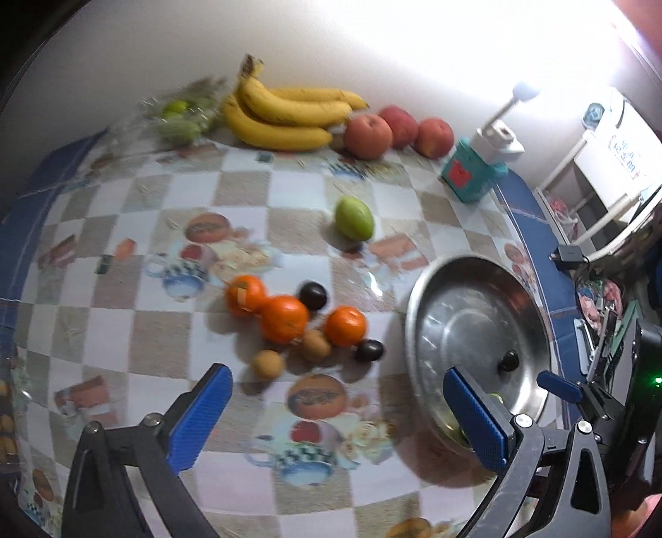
[request] Would pulling the steel bowl @ (470, 311) to the right bring it closer to the centre of the photo?
[reply] no
[request] If the steel bowl @ (470, 311) were pushed to the left in the image, would it end up nearer the photo's centre?
[reply] yes
